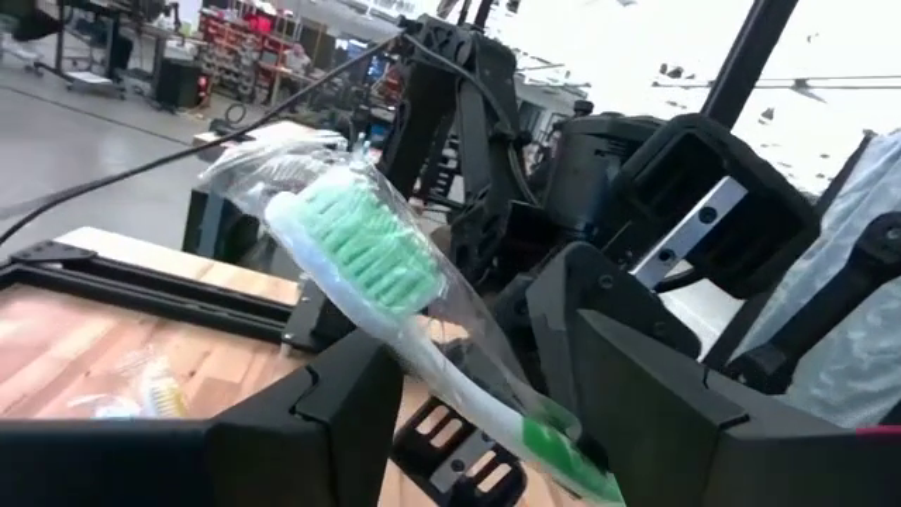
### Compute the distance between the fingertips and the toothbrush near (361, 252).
4.2 cm

